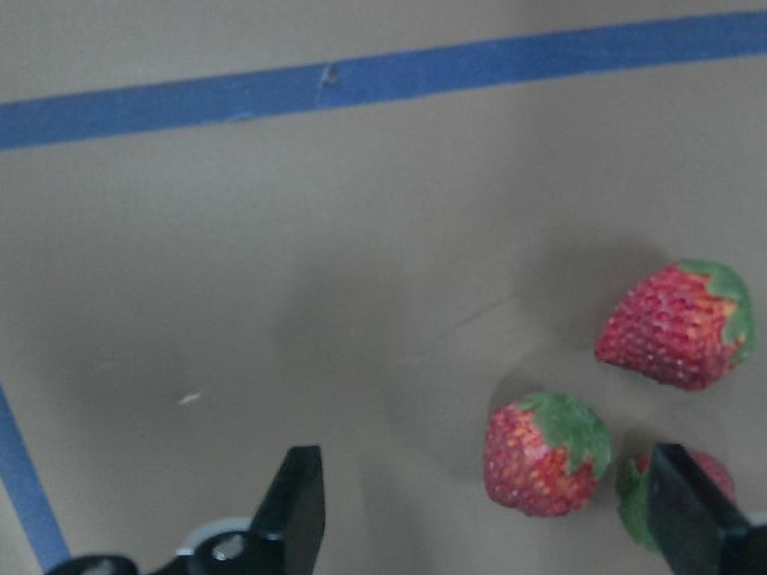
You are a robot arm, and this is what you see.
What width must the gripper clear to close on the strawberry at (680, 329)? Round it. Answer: Around 0.03 m
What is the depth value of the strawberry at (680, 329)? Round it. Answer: Around 0.14 m
